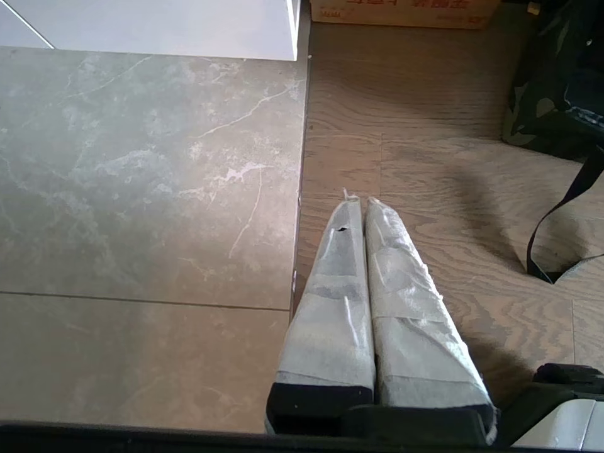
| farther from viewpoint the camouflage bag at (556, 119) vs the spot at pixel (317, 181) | spot at pixel (317, 181) |
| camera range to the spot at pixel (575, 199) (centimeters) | 64.5 |
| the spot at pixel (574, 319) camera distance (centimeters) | 60.9 |
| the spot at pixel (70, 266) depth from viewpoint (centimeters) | 66.6 |
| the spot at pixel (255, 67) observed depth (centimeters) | 71.9 |
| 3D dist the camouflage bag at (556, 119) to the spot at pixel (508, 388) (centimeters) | 39.9 |
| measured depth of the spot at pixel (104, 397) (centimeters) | 62.6 |
